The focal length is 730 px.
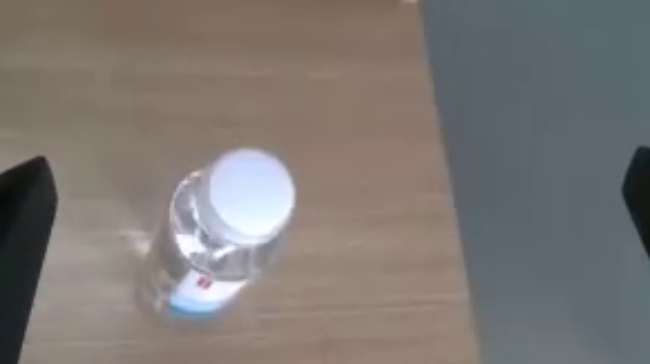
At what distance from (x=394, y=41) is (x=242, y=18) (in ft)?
0.423

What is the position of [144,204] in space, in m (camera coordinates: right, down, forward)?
(-0.124, 0.015, 0.490)

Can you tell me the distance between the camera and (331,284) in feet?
1.711

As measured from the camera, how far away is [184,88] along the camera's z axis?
52.8cm

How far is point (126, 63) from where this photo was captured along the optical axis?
1.693 feet

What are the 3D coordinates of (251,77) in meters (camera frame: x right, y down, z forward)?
(-0.056, -0.079, 0.550)

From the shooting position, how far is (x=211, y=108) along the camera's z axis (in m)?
0.531

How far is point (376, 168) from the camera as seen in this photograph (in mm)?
567

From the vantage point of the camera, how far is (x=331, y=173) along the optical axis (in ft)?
1.806

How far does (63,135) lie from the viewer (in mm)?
484

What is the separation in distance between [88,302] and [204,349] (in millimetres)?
81

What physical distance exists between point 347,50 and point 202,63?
0.119 m

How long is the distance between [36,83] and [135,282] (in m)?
0.153

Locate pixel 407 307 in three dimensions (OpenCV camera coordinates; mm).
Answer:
(60, 93, 538)

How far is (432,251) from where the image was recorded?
22.06 inches

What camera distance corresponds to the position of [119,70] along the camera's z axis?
1.684 feet

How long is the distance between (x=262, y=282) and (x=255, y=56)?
17.4cm
